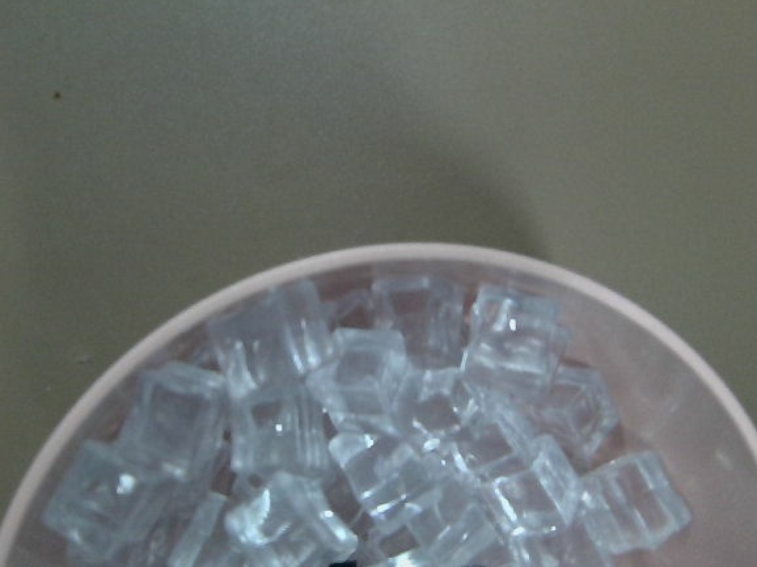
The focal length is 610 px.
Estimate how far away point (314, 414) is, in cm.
16.9
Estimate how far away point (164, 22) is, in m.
0.219
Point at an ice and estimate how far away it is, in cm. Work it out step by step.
Position in the image: (637, 511)
Endpoints: (589, 528), (669, 483)
Size in the image = sqrt((669 - 589)^2 + (528 - 483)^2) = 92 px
Physical size ≈ 2.8 cm
Depth = focal length * physical size / size in the image = 610 * 2.8 / 92 = 18.6 cm
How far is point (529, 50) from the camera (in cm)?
23.3
